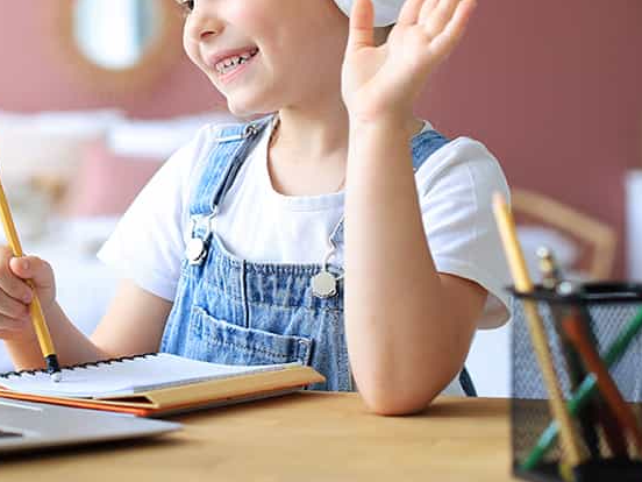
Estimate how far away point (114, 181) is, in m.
5.113
